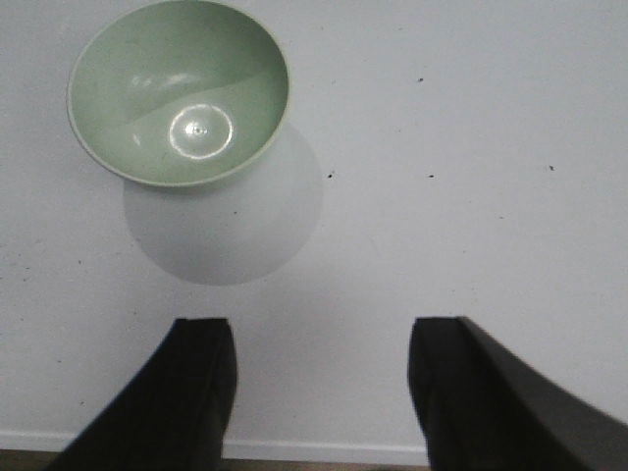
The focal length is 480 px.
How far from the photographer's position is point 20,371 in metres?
0.291

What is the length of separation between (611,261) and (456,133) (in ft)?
0.440

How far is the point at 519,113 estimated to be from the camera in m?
0.362

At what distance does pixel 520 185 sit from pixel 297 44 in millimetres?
198

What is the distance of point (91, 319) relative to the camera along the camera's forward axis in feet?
0.991

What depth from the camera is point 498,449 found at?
7.5cm

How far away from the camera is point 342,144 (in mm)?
349

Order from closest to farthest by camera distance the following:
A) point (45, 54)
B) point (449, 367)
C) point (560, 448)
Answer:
point (560, 448)
point (449, 367)
point (45, 54)

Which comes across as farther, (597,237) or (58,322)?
(597,237)

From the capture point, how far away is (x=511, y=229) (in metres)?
0.331

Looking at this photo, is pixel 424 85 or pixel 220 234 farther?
pixel 424 85

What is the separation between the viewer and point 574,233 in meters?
0.332

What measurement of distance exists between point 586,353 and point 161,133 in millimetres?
319

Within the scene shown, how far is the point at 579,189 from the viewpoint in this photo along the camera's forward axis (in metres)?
0.343

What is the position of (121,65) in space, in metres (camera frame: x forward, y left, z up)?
(0.335, 0.131, 0.109)

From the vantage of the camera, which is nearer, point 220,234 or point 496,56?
point 220,234

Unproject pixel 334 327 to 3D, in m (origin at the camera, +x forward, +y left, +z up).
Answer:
(0.305, -0.015, -0.065)

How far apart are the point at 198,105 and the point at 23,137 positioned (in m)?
0.124

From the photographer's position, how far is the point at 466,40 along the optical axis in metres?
0.383

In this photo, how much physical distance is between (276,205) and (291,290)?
0.060 m

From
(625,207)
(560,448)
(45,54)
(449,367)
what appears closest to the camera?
(560,448)

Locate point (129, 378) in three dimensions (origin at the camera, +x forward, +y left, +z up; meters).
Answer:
(0.291, 0.109, -0.092)

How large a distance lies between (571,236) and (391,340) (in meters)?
0.144
